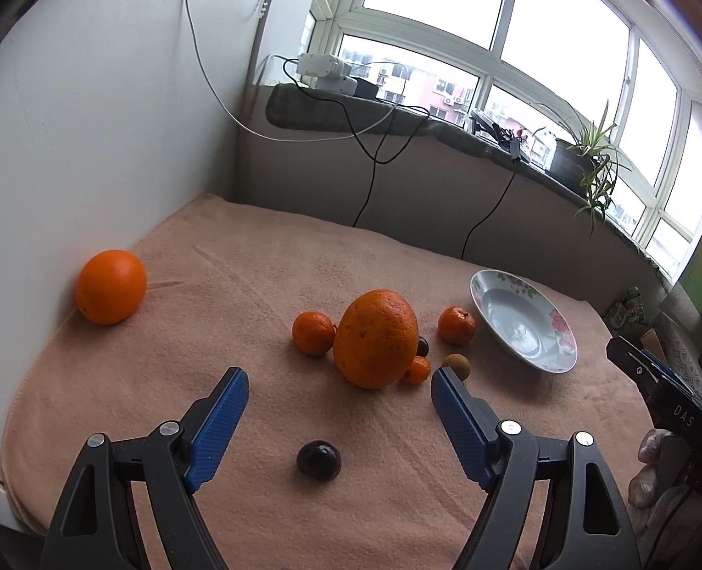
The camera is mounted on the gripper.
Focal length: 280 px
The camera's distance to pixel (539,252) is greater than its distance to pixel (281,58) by 12.5 cm.
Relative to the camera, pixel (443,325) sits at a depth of 27.6 cm.
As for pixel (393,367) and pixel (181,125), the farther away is pixel (181,125).
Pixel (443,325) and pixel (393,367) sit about 11.1 cm from each other.
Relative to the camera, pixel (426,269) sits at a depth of 38.4 cm.
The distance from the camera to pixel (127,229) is 24.1 cm.
